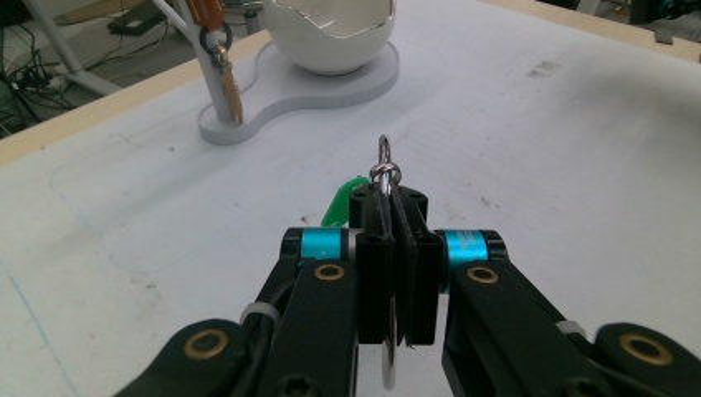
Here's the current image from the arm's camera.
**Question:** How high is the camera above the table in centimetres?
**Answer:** It's 22.1 cm up.

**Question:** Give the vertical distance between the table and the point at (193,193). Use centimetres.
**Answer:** Its height is 0.0 cm.

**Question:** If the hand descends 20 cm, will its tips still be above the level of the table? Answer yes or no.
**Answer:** No

